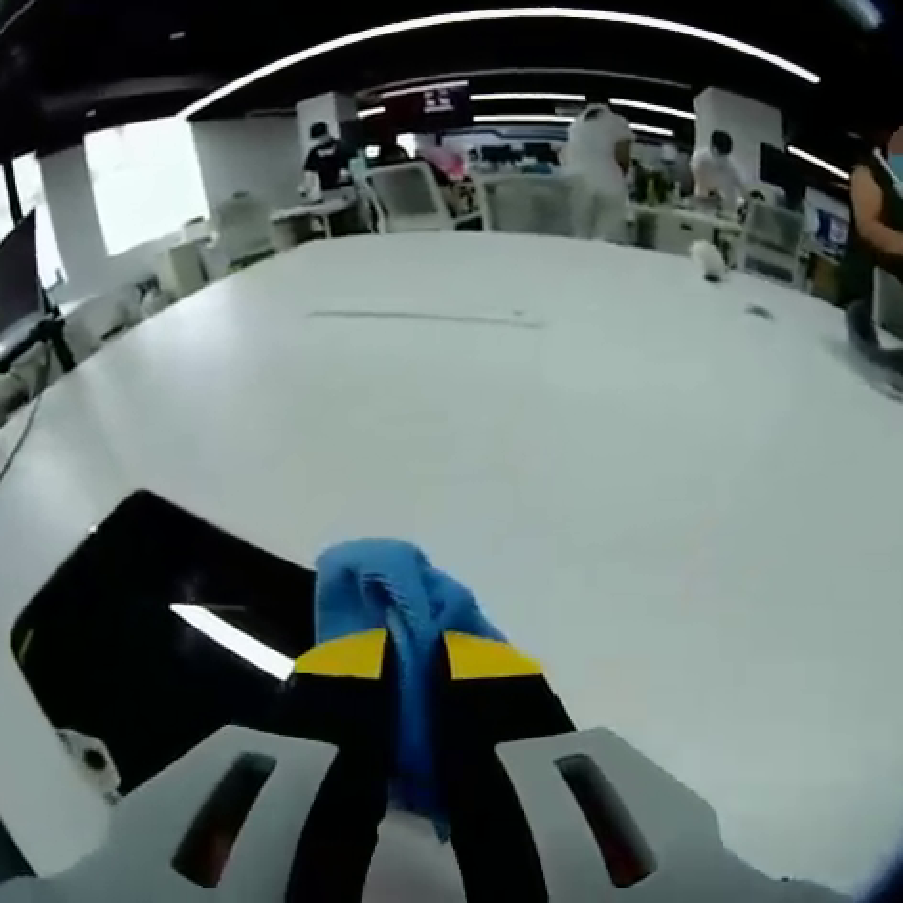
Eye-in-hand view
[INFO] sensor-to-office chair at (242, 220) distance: 298.3 centimetres
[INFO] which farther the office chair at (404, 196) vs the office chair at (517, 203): The office chair at (404, 196)
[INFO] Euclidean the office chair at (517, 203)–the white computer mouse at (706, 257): 113.3 centimetres
